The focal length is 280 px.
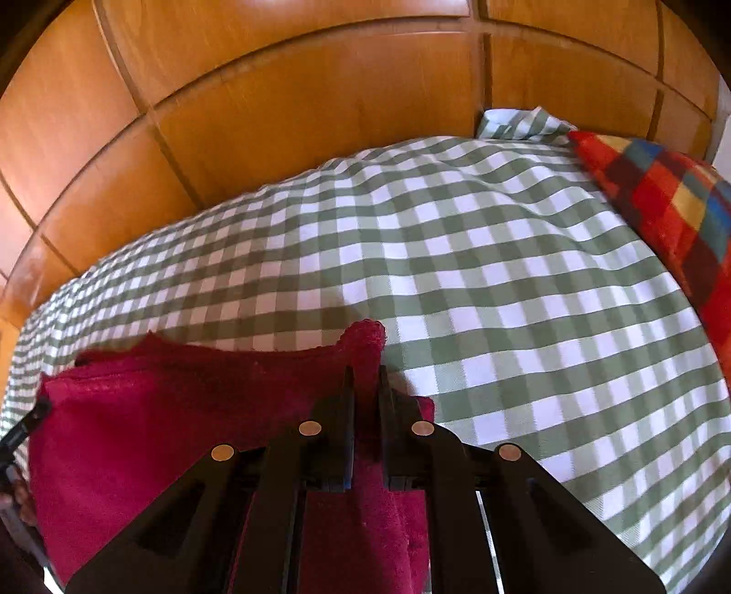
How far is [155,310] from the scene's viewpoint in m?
0.198

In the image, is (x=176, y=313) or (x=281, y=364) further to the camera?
(x=176, y=313)

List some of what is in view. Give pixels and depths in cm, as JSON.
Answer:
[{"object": "checked bedspread", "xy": [502, 296], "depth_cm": 15.0}]

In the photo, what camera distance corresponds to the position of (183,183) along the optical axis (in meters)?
0.298

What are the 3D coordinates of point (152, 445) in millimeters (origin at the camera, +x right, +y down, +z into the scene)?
(-136, 89, 127)

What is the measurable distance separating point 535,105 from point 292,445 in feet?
1.423

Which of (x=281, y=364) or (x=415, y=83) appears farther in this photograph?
(x=415, y=83)

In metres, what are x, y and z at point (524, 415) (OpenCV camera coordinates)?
(0.076, 0.052, 0.112)

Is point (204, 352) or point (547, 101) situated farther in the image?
point (547, 101)

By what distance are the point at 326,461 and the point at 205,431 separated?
0.100 m

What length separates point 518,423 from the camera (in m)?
0.112

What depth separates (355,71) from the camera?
227mm

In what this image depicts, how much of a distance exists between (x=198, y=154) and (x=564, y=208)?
392 millimetres

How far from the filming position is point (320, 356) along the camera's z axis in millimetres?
141

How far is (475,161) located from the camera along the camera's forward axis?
0.700 ft

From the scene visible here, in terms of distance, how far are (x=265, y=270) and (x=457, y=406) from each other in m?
0.153

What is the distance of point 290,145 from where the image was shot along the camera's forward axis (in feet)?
0.955

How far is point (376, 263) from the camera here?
0.582ft
